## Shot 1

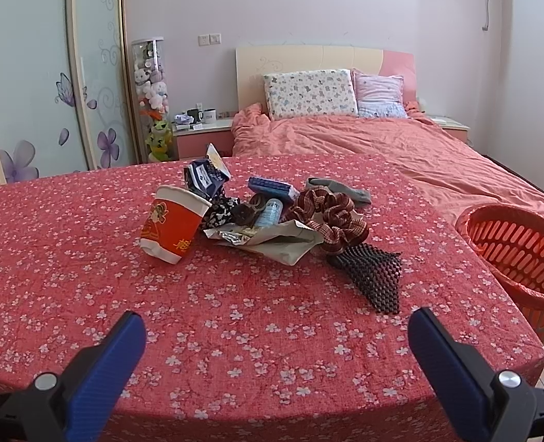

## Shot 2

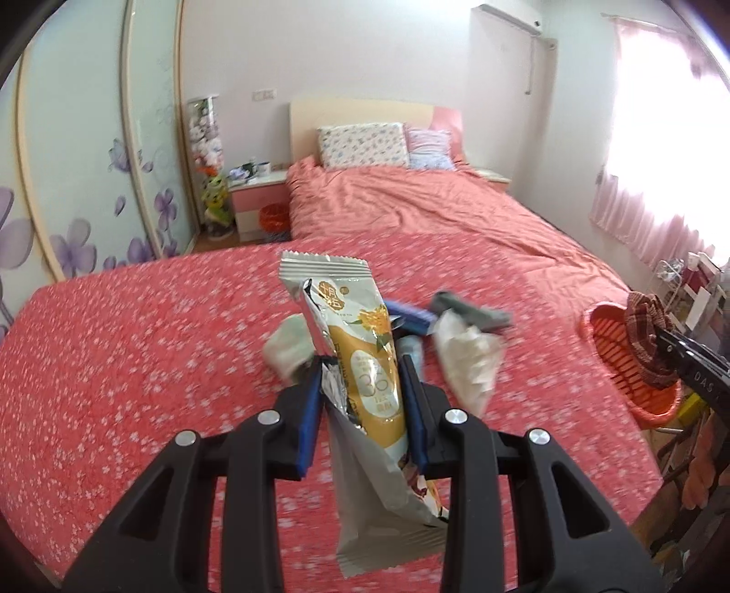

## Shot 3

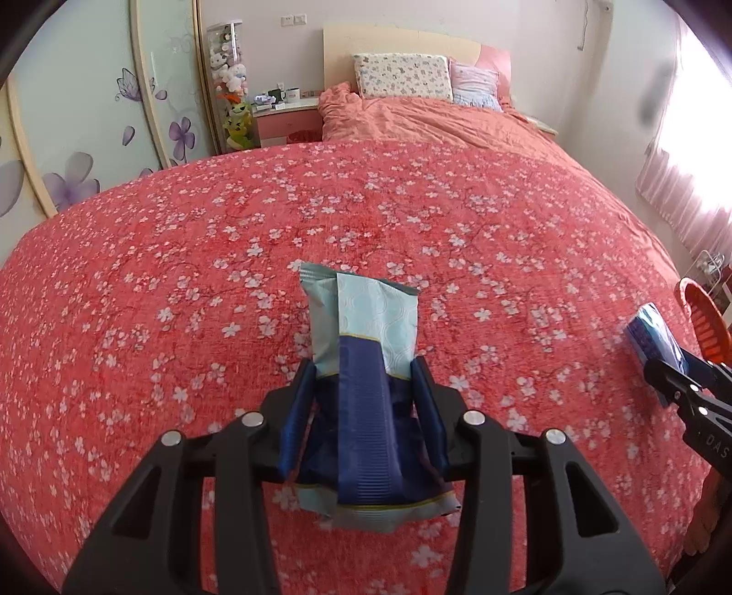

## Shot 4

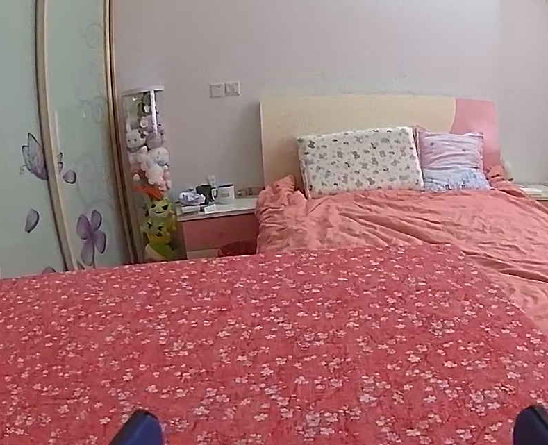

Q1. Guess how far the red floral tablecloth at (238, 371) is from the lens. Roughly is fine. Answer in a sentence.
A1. The depth of the red floral tablecloth at (238, 371) is 388 mm.

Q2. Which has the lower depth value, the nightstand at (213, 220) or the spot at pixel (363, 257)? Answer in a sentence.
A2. Between the nightstand at (213, 220) and the spot at pixel (363, 257), the one that comes first in depth is the spot at pixel (363, 257).

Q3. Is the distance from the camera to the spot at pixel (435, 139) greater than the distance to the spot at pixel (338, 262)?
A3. Yes

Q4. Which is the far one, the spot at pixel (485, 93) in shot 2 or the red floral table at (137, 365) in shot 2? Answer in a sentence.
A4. Ranking the spot at pixel (485, 93) in shot 2 and the red floral table at (137, 365) in shot 2 by depth, the farther comes out as the spot at pixel (485, 93) in shot 2.

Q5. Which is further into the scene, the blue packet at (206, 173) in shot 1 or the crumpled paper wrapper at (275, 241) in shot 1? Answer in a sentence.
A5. Of the blue packet at (206, 173) in shot 1 and the crumpled paper wrapper at (275, 241) in shot 1, the more remote from the camera is the blue packet.

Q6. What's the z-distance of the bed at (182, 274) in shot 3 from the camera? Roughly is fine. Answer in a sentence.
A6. The estimated depth of the bed at (182, 274) in shot 3 from the camera is 173 mm.

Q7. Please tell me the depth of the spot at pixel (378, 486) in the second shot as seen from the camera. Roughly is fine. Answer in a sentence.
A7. By my estimate, the spot at pixel (378, 486) in the second shot is 78 mm from the camera.

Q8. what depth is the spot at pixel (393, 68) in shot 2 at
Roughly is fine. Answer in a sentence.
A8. The spot at pixel (393, 68) in shot 2 is at a depth of 1676 mm.

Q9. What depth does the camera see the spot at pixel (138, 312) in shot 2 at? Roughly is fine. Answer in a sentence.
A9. Seen from the camera, the spot at pixel (138, 312) in shot 2 lies at a depth of 330 mm.

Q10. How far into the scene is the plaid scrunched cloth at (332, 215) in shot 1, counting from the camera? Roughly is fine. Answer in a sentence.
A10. The estimated depth of the plaid scrunched cloth at (332, 215) in shot 1 from the camera is 362 mm.

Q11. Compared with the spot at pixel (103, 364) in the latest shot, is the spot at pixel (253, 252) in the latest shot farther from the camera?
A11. Yes

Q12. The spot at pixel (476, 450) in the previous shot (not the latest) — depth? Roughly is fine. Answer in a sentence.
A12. The spot at pixel (476, 450) in the previous shot (not the latest) lies at roughly 64 mm from the camera.

